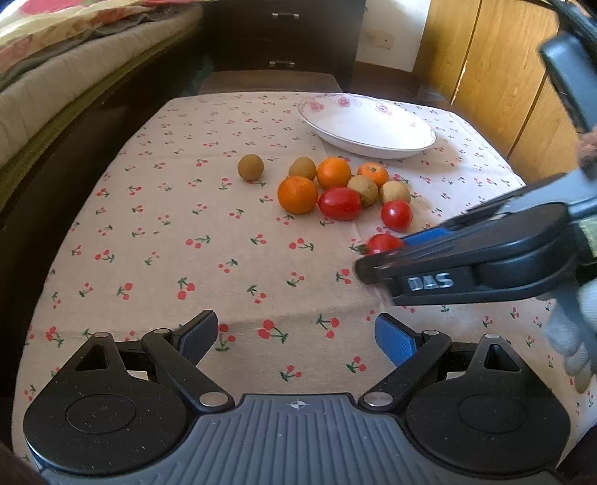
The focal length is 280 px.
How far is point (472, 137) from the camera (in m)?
0.42
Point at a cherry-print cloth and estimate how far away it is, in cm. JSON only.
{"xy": [171, 238], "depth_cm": 21.2}
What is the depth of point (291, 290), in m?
0.20
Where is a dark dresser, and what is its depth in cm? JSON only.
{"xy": [313, 36], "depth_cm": 79.2}
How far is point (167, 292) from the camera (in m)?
0.18
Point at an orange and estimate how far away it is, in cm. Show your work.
Location: (297, 192)
Endpoints: (277, 195), (318, 195)
Span in pixels = 318 - 277 = 41 px
Physical span ≈ 3.5 cm
Depth = focal length * physical span / span in pixels = 280 * 3.5 / 41 = 23.9 cm
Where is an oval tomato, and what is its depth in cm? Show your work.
Location: (338, 202)
Endpoints: (318, 203), (360, 203)
Span in pixels = 360 - 318 = 42 px
Physical span ≈ 3.7 cm
Depth = focal length * physical span / span in pixels = 280 * 3.7 / 42 = 24.7 cm
